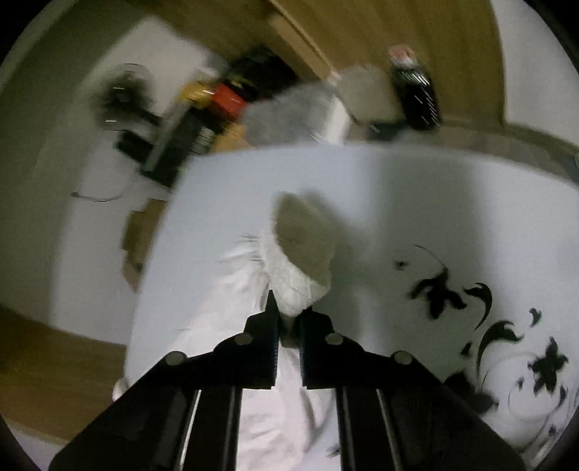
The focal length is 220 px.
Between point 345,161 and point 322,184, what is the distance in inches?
1.31

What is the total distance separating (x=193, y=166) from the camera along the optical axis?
438 mm

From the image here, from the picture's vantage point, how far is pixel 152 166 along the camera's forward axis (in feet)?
3.47

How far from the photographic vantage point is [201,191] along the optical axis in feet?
1.17

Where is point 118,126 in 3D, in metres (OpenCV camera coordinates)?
(-1.065, -0.689, 0.949)

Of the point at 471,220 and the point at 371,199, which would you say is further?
the point at 371,199

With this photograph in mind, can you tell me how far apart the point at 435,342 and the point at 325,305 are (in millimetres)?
89

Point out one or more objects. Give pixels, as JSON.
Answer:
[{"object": "fan", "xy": [125, 93]}, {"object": "sleeve", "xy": [260, 275]}]

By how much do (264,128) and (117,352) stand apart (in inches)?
78.32

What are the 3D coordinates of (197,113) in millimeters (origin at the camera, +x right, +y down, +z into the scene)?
(-566, -754, 1131)

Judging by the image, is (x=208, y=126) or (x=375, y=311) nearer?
(x=375, y=311)

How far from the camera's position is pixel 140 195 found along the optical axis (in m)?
1.36

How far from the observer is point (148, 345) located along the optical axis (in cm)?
30.2

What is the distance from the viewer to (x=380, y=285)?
14.9 centimetres

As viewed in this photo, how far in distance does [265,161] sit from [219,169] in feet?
0.37

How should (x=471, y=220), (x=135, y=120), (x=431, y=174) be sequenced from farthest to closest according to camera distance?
(x=135, y=120), (x=431, y=174), (x=471, y=220)

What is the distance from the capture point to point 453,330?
0.344 feet

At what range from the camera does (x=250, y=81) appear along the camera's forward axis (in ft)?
4.05
